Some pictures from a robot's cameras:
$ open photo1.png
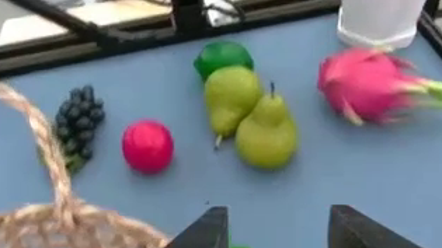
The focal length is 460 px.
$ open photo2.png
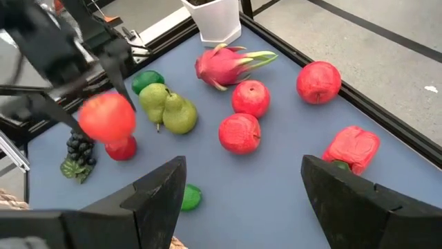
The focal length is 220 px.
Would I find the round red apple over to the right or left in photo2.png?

Right

